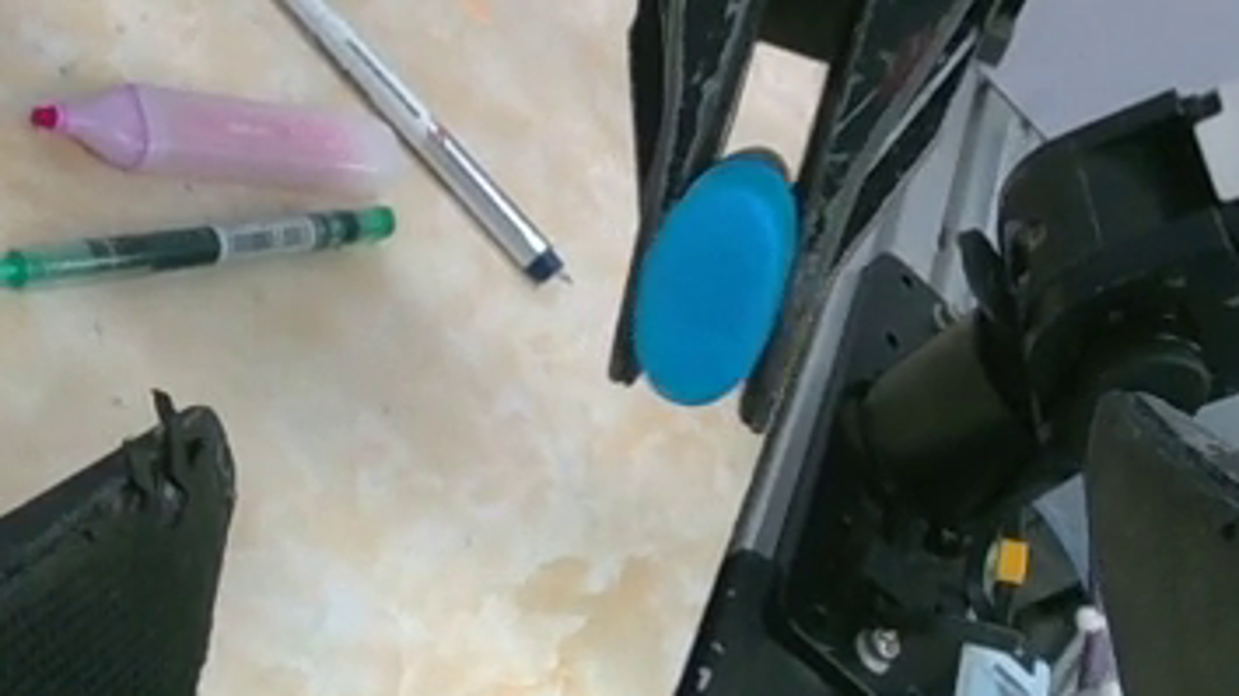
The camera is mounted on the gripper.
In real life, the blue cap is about 1.3 inches long.
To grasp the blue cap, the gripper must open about 0.8 inches.
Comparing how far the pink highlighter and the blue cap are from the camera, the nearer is the blue cap.
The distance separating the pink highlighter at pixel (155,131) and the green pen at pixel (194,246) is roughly 1.2 inches.
